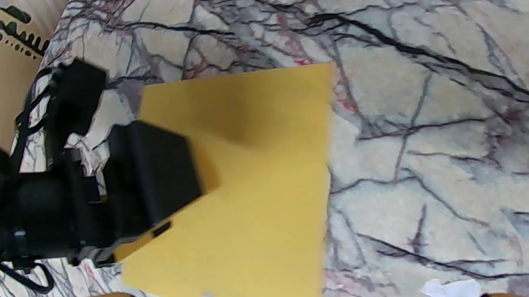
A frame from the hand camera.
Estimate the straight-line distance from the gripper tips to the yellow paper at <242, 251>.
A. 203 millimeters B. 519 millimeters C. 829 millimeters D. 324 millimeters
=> A
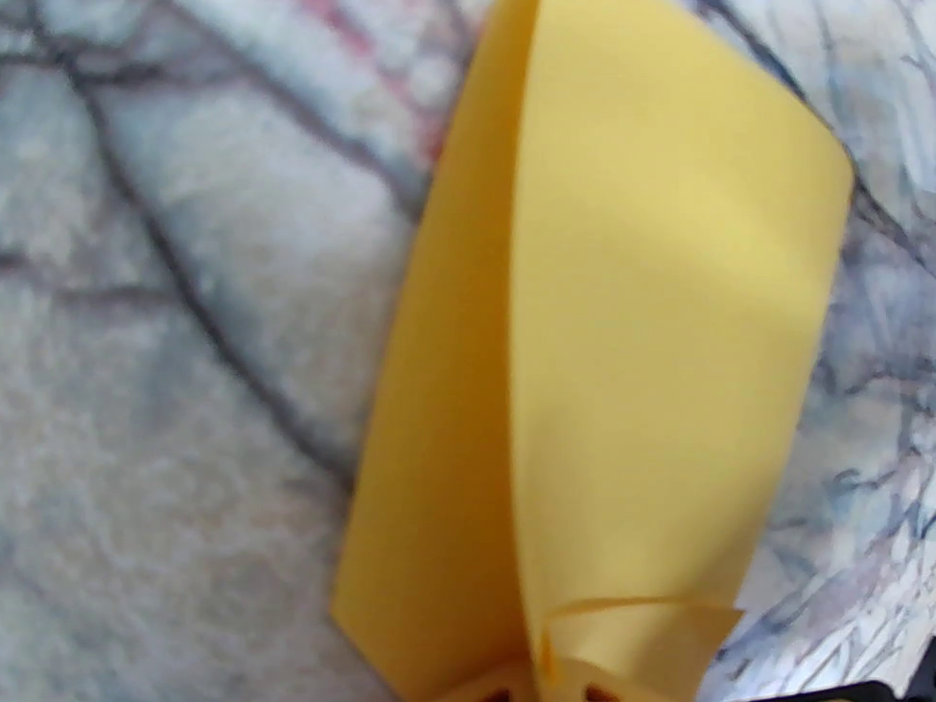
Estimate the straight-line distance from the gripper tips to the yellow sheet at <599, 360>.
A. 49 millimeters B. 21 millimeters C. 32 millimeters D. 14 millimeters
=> A
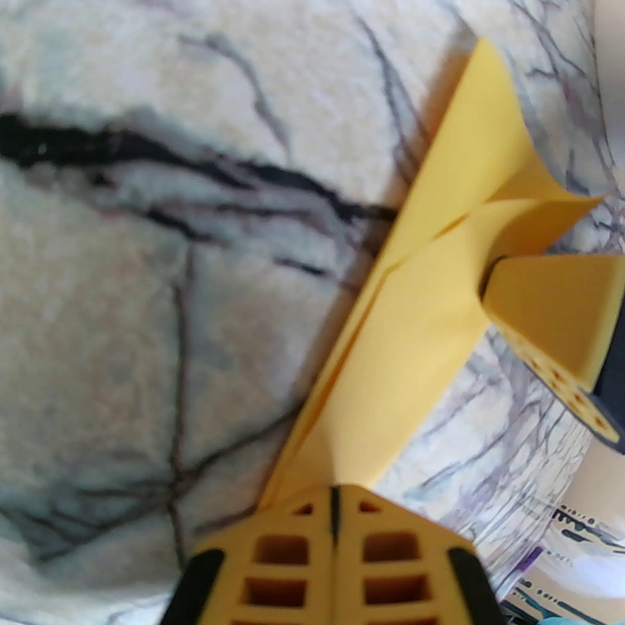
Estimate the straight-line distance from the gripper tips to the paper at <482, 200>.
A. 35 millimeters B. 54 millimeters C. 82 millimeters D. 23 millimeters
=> C
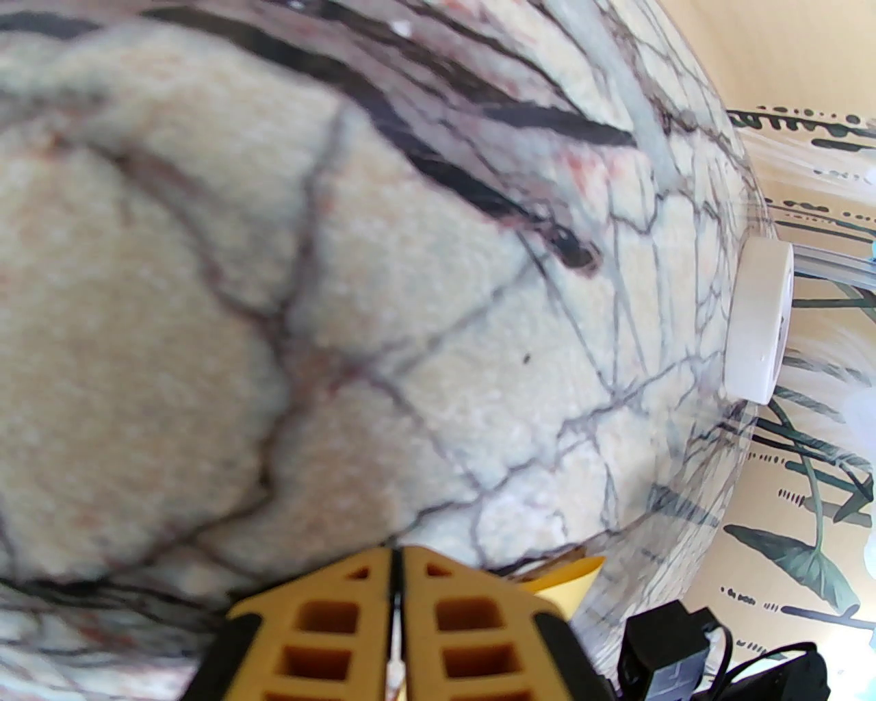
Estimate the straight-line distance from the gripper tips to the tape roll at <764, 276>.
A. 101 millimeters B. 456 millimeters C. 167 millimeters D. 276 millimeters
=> D
